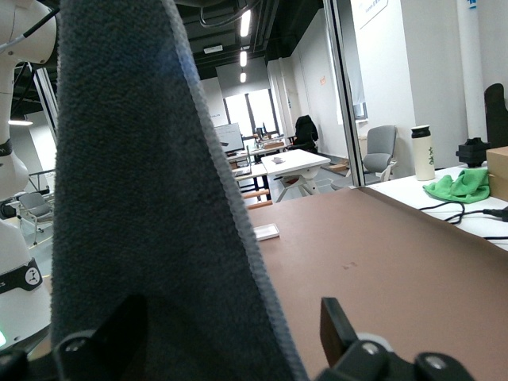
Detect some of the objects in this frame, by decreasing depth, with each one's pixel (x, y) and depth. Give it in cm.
white bottle: [421, 136], 114.0 cm
white desk: [409, 190], 109.3 cm
small white tray: [268, 231], 95.0 cm
green cloth: [471, 186], 86.7 cm

